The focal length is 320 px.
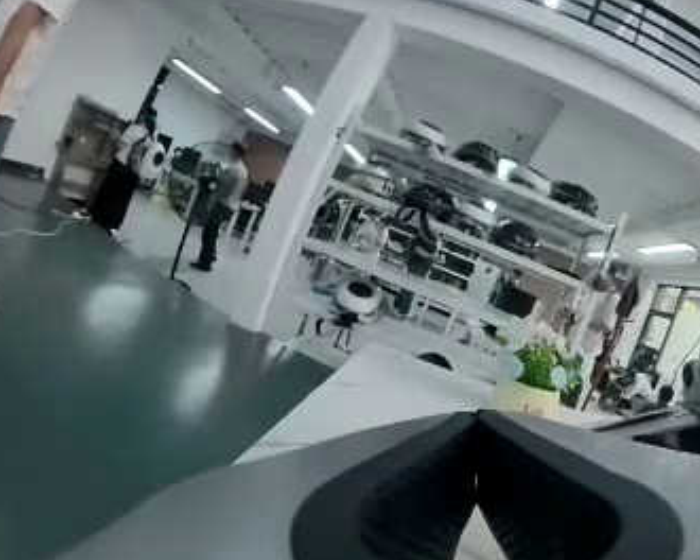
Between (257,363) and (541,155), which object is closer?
(257,363)

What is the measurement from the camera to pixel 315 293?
2.61 m

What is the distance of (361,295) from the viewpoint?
2254 millimetres

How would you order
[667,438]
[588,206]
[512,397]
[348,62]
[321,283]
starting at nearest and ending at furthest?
[667,438] < [512,397] < [588,206] < [348,62] < [321,283]

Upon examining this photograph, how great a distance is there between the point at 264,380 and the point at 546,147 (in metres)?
3.15

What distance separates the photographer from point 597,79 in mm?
1373

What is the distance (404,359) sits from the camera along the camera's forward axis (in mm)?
708

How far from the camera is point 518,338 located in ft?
1.65

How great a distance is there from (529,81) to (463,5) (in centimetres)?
70.7

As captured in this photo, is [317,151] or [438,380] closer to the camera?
[438,380]

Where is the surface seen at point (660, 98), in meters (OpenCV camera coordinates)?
(1.913, -1.212, 1.211)

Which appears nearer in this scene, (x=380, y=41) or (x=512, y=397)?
(x=512, y=397)

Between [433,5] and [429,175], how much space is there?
4.214 feet

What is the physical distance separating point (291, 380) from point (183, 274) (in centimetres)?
233.3

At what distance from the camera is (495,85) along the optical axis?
7.651 ft

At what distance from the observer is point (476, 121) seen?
10.394 ft

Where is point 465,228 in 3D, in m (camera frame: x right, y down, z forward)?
(0.716, -0.330, 1.928)

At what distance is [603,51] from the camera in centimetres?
127.4

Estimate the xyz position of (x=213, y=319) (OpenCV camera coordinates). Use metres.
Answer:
(-0.957, 0.274, 2.360)

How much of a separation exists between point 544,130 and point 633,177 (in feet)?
3.51

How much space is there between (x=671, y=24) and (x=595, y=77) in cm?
134.4

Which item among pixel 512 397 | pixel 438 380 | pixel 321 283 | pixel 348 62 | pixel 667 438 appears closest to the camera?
pixel 667 438

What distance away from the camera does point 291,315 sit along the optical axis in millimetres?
3122
